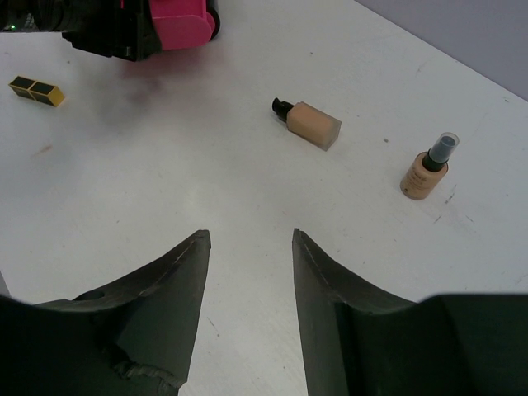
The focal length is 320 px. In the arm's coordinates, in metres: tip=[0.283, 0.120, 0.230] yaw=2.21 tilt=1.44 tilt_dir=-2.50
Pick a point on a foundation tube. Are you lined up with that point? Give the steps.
Foundation tube: at (309, 124)
Spot straight below the gripper: (258, 327)
Error right in the image ≈ 0.064 m
Error up in the image ≈ 0.247 m
Image right, in the arm's axes = (cos(yaw), sin(yaw)) = (cos(2.21), sin(2.21)) = (-0.597, 0.803)
Image up, in the arm's axes = (-sin(yaw), cos(yaw)) = (-0.803, -0.597)
Move = error right * image right + error up * image up = 0.064 * (-0.597, 0.803) + 0.247 * (-0.803, -0.597) = (-0.237, -0.096) m
New position = tip + move = (0.283, 0.120) + (-0.237, -0.096) = (0.046, 0.024) m
Distance to move = sqrt((-0.237)^2 + (-0.096)^2) = 0.256 m
Lined up (within 0.02 m)? 0.256 >= 0.02, so no
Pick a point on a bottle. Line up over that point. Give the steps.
Bottle: at (428, 168)
Spot straight below the gripper: (258, 327)
Error right in the image ≈ 0.189 m
Error up in the image ≈ 0.156 m
Image right, in the arm's axes = (cos(yaw), sin(yaw)) = (cos(2.21), sin(2.21)) = (-0.597, 0.803)
Image up, in the arm's axes = (-sin(yaw), cos(yaw)) = (-0.803, -0.597)
Move = error right * image right + error up * image up = 0.189 * (-0.597, 0.803) + 0.156 * (-0.803, -0.597) = (-0.238, 0.059) m
New position = tip + move = (0.283, 0.120) + (-0.238, 0.059) = (0.045, 0.179) m
Distance to move = sqrt((-0.238)^2 + 0.059^2) = 0.245 m
Already lined up (within 0.02 m)? 0.245 >= 0.02, so no
